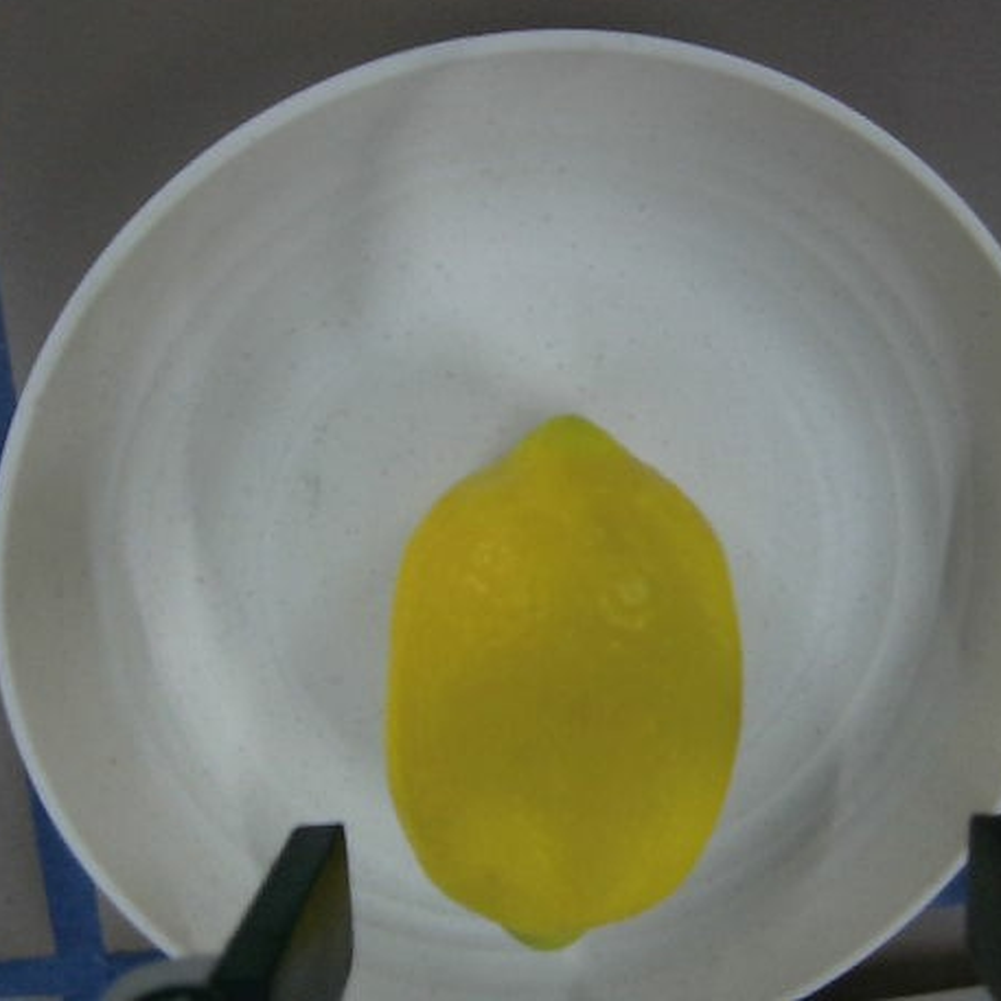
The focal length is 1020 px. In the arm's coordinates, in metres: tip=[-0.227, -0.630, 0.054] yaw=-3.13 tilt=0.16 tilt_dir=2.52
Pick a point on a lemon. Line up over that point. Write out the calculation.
Lemon: pixel (564, 684)
Going straight down, the gripper lands at: (651, 842)
Offset right in the picture ≈ -0.014 m
Offset up in the picture ≈ 0.030 m
Picture right, in the arm's axes = (cos(yaw), sin(yaw)) = (cos(-3.13), sin(-3.13)) = (-1.000, -0.012)
Picture up, in the arm's axes = (-sin(yaw), cos(yaw)) = (0.012, -1.000)
Move = offset right × picture right + offset up × picture up = -0.014 × (-1.000, -0.012) + 0.030 × (0.012, -1.000) = (0.014, -0.030) m
New position = tip + move = (-0.227, -0.630) + (0.014, -0.030) = (-0.213, -0.660) m
Distance to move = √(0.014² + (-0.030)²) = 0.033 m
Lined up before moving (within 0.02 m)? 0.033 ≥ 0.02, so no
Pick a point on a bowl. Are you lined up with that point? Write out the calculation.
Bowl: pixel (472, 239)
Going straight down, the gripper lands at: (651, 842)
Offset right in the picture ≈ -0.023 m
Offset up in the picture ≈ 0.094 m
Picture right, in the arm's axes = (cos(yaw), sin(yaw)) = (cos(-3.13), sin(-3.13)) = (-1.000, -0.012)
Picture up, in the arm's axes = (-sin(yaw), cos(yaw)) = (0.012, -1.000)
Move = offset right × picture right + offset up × picture up = -0.023 × (-1.000, -0.012) + 0.094 × (0.012, -1.000) = (0.024, -0.094) m
New position = tip + move = (-0.227, -0.630) + (0.024, -0.094) = (-0.203, -0.724) m
Distance to move = √(0.024² + (-0.094)²) = 0.097 m
Lined up (within 0.02 m)? 0.097 ≥ 0.02, so no
